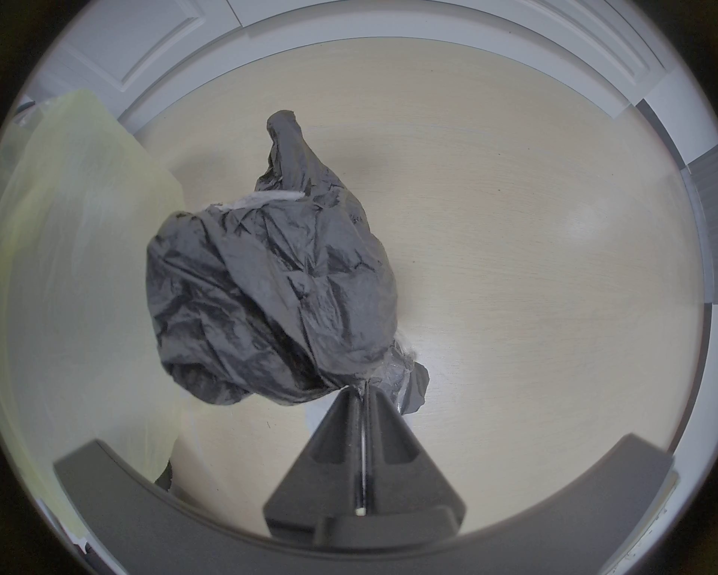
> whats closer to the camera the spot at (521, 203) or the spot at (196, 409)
Closer: the spot at (521, 203)
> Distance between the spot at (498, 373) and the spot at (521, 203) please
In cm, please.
15.9 centimeters
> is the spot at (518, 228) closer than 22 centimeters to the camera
Yes.
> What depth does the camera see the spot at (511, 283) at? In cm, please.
That's 14.1 centimeters.
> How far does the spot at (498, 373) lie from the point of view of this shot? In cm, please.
Depth: 13.8 centimeters.
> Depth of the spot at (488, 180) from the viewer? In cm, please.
It's about 14.8 centimeters away.
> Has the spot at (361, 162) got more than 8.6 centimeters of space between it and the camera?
Yes.
